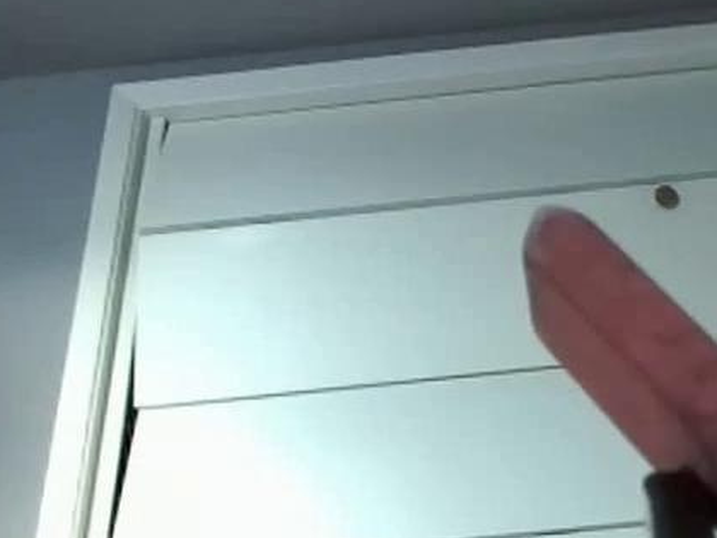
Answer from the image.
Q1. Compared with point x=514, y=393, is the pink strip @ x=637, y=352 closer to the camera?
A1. Yep.

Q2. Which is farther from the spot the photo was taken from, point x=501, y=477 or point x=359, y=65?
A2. It's point x=359, y=65.

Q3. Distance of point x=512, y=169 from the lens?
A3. 2.83 m.

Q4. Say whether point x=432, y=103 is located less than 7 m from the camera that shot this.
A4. Yep.

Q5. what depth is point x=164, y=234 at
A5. 2.88 m, roughly.

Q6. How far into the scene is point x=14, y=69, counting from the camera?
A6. Its depth is about 3.15 m.

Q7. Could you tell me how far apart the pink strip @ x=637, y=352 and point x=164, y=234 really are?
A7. Best guess: 2.75 m.

